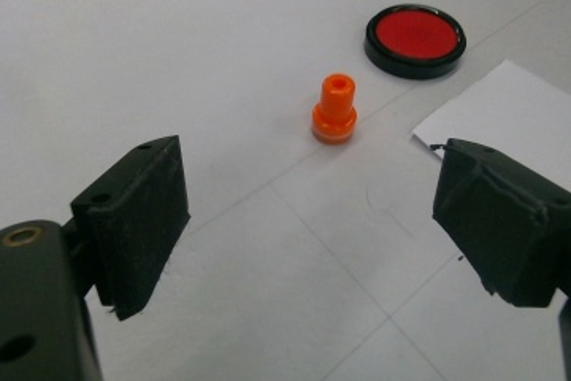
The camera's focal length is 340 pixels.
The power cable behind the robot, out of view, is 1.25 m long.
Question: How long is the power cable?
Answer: 1.25 m

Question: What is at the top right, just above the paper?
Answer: It is a round red disc with a black rim, like an ink pad.

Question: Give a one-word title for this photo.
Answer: Gripper

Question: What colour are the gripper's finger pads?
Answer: The gripper's finger pads are black.

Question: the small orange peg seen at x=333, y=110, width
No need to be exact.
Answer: 1 in or so.

